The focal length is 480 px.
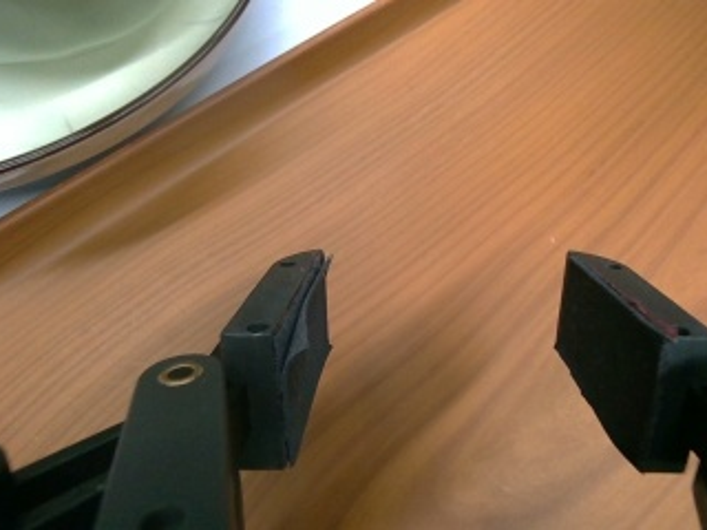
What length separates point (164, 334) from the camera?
12.5 cm

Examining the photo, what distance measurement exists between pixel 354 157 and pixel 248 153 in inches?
1.19

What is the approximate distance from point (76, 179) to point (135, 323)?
3.8 centimetres

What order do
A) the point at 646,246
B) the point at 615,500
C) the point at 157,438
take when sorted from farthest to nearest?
the point at 646,246 > the point at 615,500 > the point at 157,438

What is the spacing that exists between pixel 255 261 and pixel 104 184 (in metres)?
0.042

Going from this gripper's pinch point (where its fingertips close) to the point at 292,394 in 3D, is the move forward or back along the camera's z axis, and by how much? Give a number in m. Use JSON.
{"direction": "back", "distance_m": 0.035}

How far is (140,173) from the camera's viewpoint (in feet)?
0.433

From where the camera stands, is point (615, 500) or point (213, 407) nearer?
point (213, 407)

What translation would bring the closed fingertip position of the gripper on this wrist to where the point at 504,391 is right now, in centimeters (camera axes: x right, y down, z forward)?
(2.0, 2.6, 1.2)

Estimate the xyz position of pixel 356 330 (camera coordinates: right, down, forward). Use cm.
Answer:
(0.1, 1.7, 12.8)

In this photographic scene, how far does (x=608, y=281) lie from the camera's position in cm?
8.1

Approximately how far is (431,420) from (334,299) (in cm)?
4.0

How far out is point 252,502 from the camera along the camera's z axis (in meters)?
0.114

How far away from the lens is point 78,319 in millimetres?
125

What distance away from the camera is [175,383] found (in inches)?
2.65

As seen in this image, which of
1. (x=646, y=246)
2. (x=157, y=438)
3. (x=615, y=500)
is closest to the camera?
(x=157, y=438)

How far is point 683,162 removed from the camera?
0.490ft

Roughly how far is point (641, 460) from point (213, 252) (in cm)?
10.8

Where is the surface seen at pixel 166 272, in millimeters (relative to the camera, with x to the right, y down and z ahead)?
(-48, 2, 129)

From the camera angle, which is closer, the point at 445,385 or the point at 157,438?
the point at 157,438

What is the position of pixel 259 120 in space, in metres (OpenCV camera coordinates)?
(-0.027, -0.042, 0.142)

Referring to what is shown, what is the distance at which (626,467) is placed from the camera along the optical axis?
120 millimetres

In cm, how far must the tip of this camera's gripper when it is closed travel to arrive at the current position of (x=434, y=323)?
1.9

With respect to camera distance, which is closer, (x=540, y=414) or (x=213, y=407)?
(x=213, y=407)

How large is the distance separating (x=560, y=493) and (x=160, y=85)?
0.137m

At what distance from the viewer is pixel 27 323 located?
0.406ft

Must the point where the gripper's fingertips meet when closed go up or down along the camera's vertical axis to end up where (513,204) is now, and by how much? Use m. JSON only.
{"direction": "up", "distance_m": 0.026}
